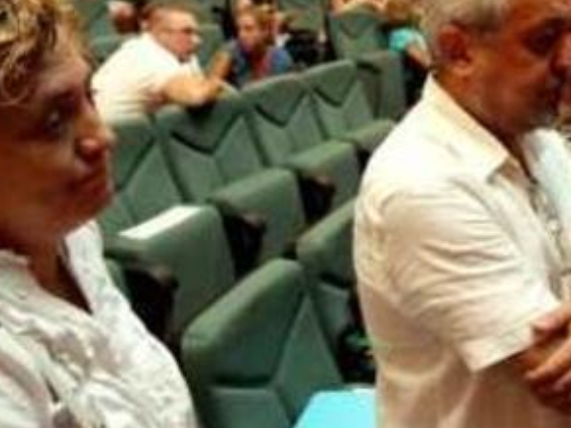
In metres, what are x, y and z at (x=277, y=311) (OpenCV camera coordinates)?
(-0.01, 0.20, 1.96)

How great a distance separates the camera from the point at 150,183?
3.48 metres

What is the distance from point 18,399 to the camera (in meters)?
0.78

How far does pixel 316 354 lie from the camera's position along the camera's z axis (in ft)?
6.93

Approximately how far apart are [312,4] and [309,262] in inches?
224

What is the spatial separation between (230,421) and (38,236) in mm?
941

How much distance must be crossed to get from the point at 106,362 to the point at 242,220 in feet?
6.42

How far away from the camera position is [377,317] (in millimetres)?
1306

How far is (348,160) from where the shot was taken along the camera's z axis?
3653 mm

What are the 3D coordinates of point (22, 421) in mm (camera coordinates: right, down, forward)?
(-199, 161, 775)

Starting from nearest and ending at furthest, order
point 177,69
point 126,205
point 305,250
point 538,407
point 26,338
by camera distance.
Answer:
point 26,338
point 538,407
point 305,250
point 126,205
point 177,69

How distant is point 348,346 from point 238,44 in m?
3.45

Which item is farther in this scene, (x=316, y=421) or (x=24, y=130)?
(x=316, y=421)

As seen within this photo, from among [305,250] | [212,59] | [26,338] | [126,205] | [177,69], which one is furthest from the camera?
[212,59]

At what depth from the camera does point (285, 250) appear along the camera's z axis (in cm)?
288

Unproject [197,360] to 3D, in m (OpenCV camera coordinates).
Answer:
(-0.15, 0.26, 1.71)

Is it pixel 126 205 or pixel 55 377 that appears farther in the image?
pixel 126 205

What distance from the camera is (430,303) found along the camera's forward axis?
1.15m

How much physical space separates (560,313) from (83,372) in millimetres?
561

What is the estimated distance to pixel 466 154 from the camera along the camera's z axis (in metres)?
1.18

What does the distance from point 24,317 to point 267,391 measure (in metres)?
1.09

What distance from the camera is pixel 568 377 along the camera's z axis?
110 centimetres

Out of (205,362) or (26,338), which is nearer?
(26,338)
